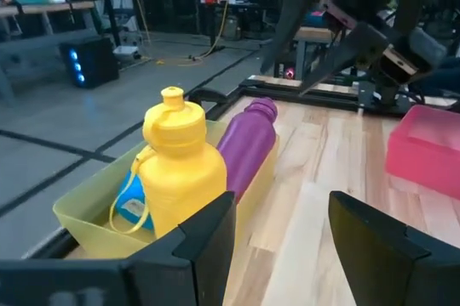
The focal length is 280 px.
Ignoring the half of the frame that the part of the yellow bin located at column 89, row 212 is in, which half remains to look at, left or right?
right
Turned upside down by a half turn, would the image show the yellow bin located at column 89, row 212 in its left half?
no
